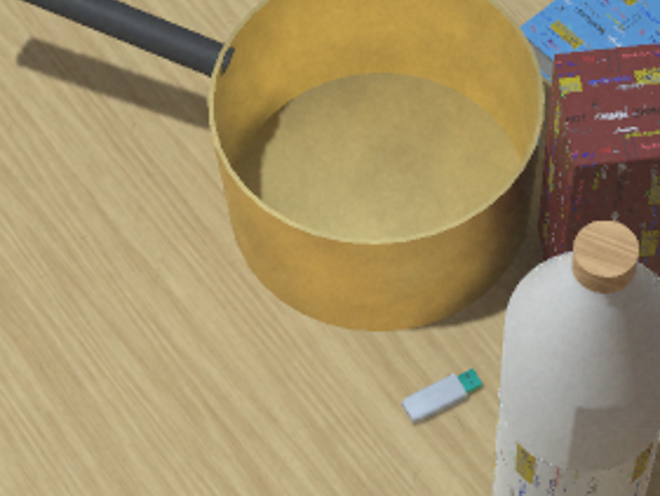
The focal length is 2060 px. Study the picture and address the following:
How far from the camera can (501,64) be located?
1298 millimetres

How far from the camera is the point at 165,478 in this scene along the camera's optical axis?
48.84 inches

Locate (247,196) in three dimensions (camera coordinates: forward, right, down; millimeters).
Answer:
(1203, -48, -30)

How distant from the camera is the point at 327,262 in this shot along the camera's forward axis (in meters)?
1.21

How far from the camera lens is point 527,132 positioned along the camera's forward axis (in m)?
1.30

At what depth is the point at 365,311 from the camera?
1.26 meters

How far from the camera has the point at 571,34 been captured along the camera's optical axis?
1357mm

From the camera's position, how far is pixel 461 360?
1.27m

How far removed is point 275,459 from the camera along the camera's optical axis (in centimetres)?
124.4
